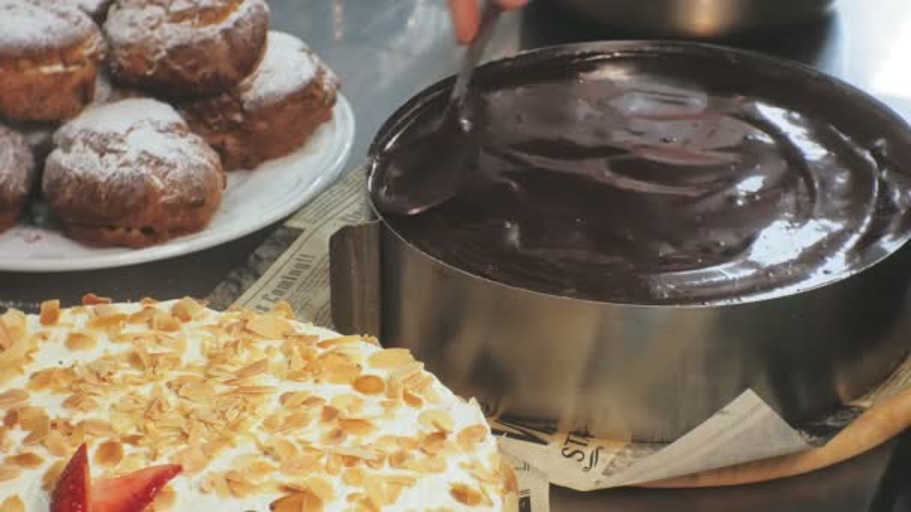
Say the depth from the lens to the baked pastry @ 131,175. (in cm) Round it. About 81 centimeters.
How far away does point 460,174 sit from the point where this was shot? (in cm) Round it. About 77 centimeters.
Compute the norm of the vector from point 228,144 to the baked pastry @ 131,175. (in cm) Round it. About 8 centimeters.
